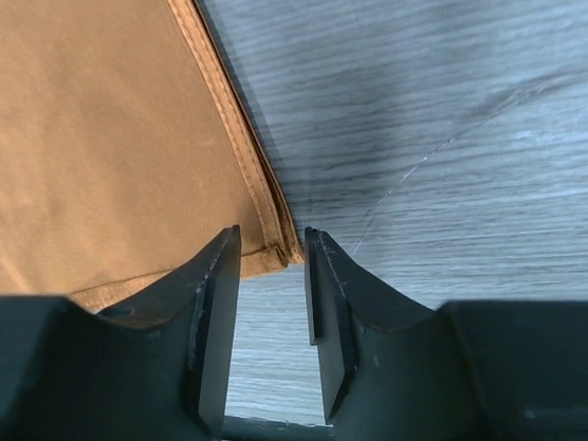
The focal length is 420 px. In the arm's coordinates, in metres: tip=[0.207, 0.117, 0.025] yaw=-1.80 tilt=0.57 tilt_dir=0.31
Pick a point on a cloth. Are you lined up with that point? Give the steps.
Cloth: at (102, 152)
Going straight down, the gripper lands at: (282, 227)
Offset right in the picture ≈ -0.080 m
Offset up in the picture ≈ 0.021 m
Picture right, in the arm's axes = (cos(yaw), sin(yaw)) = (cos(-1.80), sin(-1.80)) = (-0.227, -0.974)
Picture up, in the arm's axes = (-sin(yaw), cos(yaw)) = (0.974, -0.227)
Move = offset right * picture right + offset up * picture up = -0.080 * (-0.227, -0.974) + 0.021 * (0.974, -0.227) = (0.039, 0.073) m
New position = tip + move = (0.207, 0.117) + (0.039, 0.073) = (0.246, 0.190) m
Length of the move = sqrt(0.039^2 + 0.073^2) = 0.083 m
Lined up (within 0.02 m)? 0.083 >= 0.02, so no
